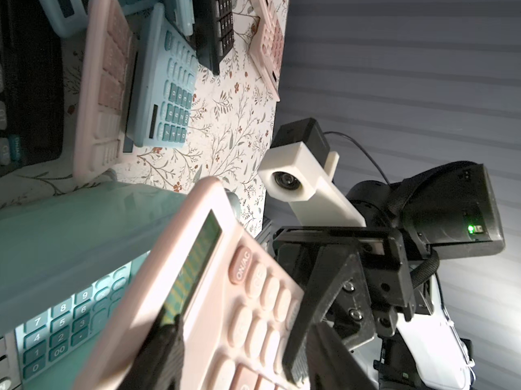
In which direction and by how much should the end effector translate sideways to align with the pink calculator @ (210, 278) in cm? 1.2 to the left
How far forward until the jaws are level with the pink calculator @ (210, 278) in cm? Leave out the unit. 1.8
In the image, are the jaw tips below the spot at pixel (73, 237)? yes
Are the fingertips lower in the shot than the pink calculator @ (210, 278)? yes
